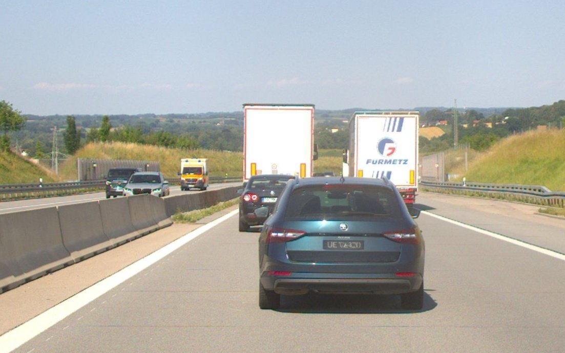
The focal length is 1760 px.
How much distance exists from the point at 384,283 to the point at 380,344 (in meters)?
1.27

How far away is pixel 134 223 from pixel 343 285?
73.6ft

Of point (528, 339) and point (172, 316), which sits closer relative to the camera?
point (528, 339)

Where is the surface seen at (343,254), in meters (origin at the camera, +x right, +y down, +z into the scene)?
(0.58, 0.73, 16.63)

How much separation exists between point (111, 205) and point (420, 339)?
65.4ft

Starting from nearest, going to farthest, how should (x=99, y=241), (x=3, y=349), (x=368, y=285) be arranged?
1. (x=3, y=349)
2. (x=368, y=285)
3. (x=99, y=241)

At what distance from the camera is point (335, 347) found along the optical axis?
15312mm

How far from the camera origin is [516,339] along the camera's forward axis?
16024 mm

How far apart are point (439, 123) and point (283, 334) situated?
53.6 metres

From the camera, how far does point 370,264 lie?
16848mm

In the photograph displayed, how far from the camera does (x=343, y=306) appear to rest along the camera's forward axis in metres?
19.9

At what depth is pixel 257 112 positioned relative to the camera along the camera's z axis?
62655mm

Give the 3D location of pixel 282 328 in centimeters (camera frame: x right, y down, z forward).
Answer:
(0, 147, 1710)

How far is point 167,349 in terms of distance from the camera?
49.4 feet

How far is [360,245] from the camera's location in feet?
56.1

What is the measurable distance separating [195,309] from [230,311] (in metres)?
0.38

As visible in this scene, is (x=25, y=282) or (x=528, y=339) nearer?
(x=528, y=339)

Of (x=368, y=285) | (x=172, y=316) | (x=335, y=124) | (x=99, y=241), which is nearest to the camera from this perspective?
(x=368, y=285)

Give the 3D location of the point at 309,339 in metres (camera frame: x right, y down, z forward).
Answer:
(0.24, 1.47, 15.82)

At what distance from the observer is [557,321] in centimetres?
1800

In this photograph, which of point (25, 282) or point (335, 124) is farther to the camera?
point (335, 124)

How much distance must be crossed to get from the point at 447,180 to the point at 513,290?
46367 mm

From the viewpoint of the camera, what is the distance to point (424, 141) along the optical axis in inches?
2717
